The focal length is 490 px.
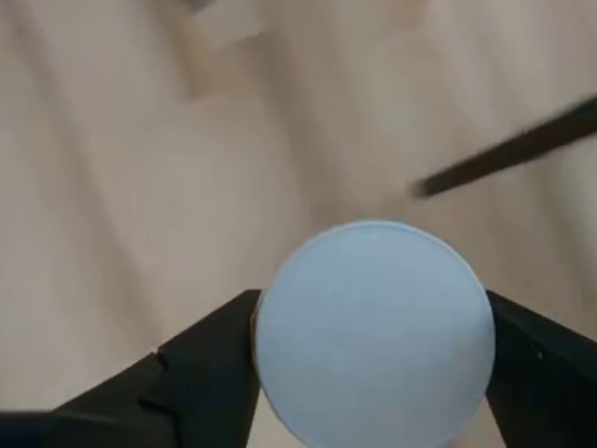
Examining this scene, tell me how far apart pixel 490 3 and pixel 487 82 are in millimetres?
54

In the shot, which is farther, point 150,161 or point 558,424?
point 150,161

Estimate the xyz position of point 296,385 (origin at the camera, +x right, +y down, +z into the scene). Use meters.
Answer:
(0.000, 0.030, 0.091)

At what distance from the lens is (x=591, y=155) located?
1.044 feet

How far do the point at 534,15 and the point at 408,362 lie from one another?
12.49 inches

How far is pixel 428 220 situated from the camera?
0.310 m

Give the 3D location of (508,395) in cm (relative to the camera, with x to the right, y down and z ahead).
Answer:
(3.8, 3.1, 8.7)

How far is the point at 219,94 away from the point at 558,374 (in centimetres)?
27.4

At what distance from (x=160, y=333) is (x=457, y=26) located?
0.895 ft

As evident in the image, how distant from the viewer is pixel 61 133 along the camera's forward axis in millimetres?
304

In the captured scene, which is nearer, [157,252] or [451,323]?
[451,323]

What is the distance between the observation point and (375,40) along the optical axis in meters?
0.315

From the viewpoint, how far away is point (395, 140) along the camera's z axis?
12.29 inches

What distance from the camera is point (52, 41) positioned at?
0.307 m

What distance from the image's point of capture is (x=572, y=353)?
0.072 m

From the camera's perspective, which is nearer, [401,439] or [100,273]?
[401,439]

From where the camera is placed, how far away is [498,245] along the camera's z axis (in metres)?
0.312

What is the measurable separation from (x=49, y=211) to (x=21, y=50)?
0.327ft

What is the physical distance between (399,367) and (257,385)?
0.090 feet

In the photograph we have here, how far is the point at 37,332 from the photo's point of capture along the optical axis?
0.974 ft

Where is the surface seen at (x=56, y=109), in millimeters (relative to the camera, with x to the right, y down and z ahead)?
(-146, -69, 305)
